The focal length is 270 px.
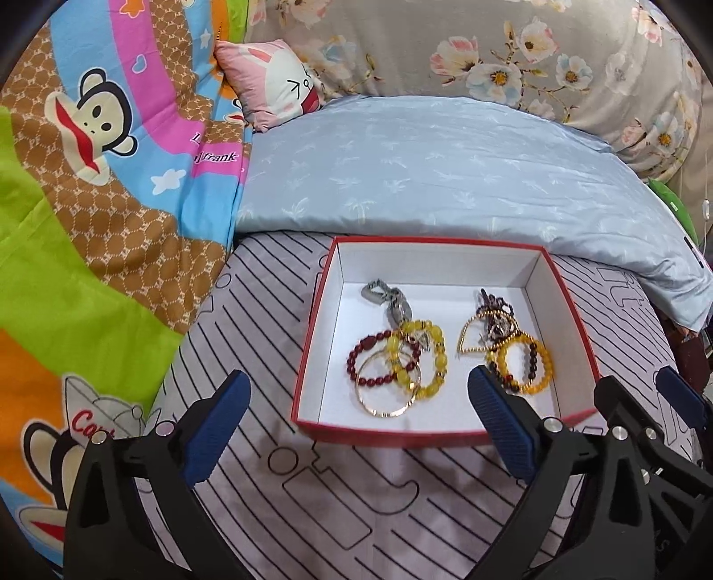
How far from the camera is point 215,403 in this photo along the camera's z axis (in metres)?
0.080

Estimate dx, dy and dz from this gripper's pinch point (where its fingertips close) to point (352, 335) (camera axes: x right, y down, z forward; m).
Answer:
(-0.004, 0.010, 0.135)

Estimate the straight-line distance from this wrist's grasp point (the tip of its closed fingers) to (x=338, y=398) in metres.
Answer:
0.109

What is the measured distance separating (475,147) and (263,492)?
684 mm

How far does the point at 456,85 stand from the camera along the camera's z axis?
0.758 metres

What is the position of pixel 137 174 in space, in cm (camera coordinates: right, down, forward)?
(-33.9, -17.8, 29.4)

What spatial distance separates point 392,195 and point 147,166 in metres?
0.402

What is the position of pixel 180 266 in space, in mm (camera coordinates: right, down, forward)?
(-258, -35, 342)

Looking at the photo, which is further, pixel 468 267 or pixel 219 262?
pixel 219 262

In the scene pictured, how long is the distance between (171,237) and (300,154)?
1.009 feet

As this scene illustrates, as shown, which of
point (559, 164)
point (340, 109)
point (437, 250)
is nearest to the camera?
point (437, 250)

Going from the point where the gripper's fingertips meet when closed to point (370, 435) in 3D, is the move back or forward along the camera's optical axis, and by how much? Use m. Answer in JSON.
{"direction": "forward", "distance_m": 0.019}

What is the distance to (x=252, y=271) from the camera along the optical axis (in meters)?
0.338

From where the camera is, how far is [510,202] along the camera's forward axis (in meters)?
0.356

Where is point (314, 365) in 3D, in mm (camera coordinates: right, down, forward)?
(-32, 57, 201)

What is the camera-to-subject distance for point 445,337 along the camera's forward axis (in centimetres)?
25.5

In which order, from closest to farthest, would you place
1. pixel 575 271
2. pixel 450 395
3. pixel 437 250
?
pixel 450 395 < pixel 437 250 < pixel 575 271

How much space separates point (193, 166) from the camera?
38.9 centimetres

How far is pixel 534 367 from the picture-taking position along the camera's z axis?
0.209m

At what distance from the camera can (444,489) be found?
162 millimetres

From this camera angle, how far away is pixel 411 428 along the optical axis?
19.9cm

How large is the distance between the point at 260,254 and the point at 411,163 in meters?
0.301

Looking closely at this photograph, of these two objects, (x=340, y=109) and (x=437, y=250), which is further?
(x=340, y=109)

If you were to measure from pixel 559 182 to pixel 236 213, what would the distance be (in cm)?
60.9

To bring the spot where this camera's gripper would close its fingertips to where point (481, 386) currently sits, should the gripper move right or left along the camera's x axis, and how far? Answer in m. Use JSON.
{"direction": "right", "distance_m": 0.050}

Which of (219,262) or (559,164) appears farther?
(559,164)

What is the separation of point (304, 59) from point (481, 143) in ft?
2.423
